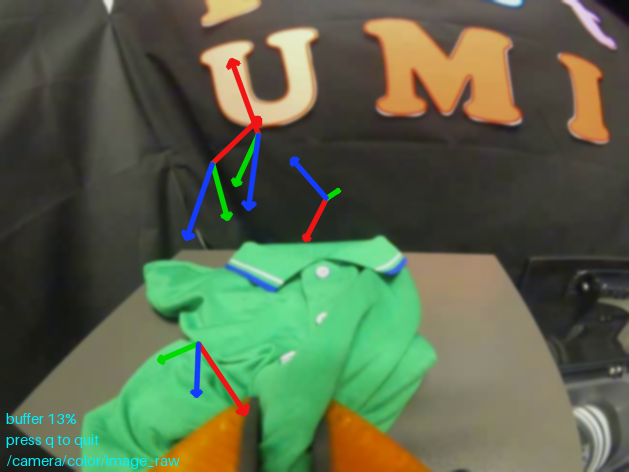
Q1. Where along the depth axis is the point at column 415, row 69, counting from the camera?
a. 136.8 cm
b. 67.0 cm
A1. b. 67.0 cm

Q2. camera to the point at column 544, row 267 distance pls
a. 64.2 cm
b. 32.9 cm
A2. b. 32.9 cm

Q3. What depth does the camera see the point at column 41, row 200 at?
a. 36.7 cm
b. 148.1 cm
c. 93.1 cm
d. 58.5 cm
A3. d. 58.5 cm

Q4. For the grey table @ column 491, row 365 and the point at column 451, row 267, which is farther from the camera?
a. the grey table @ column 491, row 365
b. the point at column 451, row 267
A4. b. the point at column 451, row 267

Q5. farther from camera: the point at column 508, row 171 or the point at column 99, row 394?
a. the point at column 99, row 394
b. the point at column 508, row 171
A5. b. the point at column 508, row 171

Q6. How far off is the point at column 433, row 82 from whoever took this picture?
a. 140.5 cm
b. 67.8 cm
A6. b. 67.8 cm

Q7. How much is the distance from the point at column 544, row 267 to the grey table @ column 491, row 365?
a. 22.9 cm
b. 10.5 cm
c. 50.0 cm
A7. a. 22.9 cm

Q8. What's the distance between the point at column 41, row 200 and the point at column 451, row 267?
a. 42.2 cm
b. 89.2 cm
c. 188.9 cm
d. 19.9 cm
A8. b. 89.2 cm

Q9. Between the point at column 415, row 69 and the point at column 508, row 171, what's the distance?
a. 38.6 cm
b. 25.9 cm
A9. a. 38.6 cm

